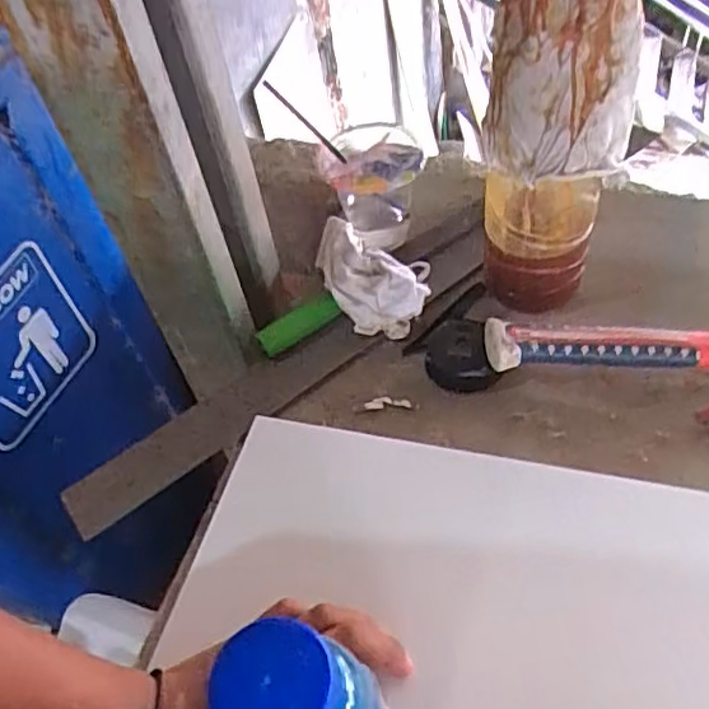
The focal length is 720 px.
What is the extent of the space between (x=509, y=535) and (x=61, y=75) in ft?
1.318

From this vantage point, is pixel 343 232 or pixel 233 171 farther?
pixel 343 232

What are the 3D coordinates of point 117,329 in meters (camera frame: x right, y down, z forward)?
(-0.347, -0.037, 1.062)

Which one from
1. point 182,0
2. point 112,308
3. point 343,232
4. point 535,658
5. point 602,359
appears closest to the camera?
point 535,658

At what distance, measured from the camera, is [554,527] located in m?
0.452

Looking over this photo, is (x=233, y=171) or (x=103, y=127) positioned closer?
(x=103, y=127)

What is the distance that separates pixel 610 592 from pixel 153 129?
0.400 m

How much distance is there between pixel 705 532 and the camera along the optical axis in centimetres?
43.4

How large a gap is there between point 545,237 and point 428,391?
0.150 metres

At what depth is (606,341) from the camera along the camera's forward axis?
21.05 inches

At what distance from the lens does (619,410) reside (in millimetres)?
557

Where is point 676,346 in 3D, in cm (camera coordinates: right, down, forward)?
(24.2, -0.6, 53.3)

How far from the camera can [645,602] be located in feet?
1.381

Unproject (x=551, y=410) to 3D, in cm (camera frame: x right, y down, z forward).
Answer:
(15.8, 4.5, 56.7)

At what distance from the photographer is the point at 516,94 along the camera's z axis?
455mm

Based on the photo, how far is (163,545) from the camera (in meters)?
0.946

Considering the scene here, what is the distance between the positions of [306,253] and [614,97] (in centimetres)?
89.2

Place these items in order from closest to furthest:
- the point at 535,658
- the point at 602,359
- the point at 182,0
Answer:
the point at 535,658
the point at 182,0
the point at 602,359

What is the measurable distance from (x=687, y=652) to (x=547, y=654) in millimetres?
80

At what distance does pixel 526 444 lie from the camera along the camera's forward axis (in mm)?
548

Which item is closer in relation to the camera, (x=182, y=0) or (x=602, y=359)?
(x=182, y=0)

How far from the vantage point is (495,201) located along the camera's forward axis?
54.7 cm

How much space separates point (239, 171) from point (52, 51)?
0.533ft
